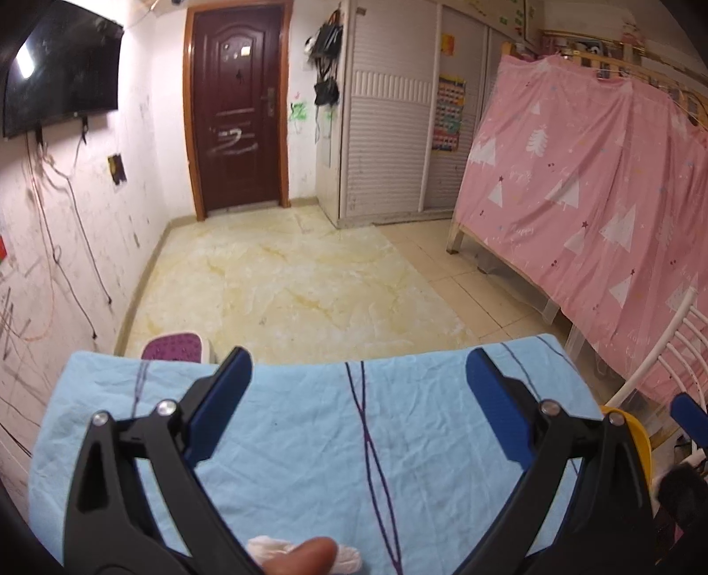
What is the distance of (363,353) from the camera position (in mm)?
1166

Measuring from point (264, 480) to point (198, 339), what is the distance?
1.094m

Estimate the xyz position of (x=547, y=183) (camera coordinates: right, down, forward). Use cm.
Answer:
(99.6, -50.7, 112.3)

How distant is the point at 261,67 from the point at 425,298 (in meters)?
2.202

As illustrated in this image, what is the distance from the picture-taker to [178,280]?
1.472 m

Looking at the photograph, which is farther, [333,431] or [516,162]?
[516,162]

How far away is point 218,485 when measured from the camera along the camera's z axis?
0.128 meters

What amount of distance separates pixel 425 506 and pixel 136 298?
177.2 cm

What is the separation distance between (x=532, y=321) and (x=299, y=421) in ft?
5.236

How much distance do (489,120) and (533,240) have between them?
31.77 inches

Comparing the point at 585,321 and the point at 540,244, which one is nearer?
the point at 585,321

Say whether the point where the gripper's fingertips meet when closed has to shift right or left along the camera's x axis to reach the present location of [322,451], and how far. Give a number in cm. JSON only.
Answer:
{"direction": "left", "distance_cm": 2.5}

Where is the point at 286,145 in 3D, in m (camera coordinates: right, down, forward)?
(-0.622, -1.163, 2.101)

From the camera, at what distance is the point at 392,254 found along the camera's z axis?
1848 mm

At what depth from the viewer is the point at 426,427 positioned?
184 millimetres

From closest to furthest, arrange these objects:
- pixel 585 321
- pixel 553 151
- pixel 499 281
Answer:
1. pixel 585 321
2. pixel 553 151
3. pixel 499 281

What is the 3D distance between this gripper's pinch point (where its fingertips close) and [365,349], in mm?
1091

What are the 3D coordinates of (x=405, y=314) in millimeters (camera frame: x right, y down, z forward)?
(242, 177, 1388)

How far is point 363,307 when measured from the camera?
141.0cm

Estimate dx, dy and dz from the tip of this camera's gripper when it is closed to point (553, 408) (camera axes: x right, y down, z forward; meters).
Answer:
(0.061, 0.005, -0.069)

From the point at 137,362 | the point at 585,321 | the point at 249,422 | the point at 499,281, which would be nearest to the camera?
the point at 249,422

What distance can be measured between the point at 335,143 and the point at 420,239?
3.185ft

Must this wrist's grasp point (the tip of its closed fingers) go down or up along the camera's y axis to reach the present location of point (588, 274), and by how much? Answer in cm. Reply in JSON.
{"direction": "up", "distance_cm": 6.3}

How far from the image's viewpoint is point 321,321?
130.4 cm

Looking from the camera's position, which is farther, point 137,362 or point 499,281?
point 499,281

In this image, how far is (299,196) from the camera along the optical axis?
97.04 inches

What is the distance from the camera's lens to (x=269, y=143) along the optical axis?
207.9cm
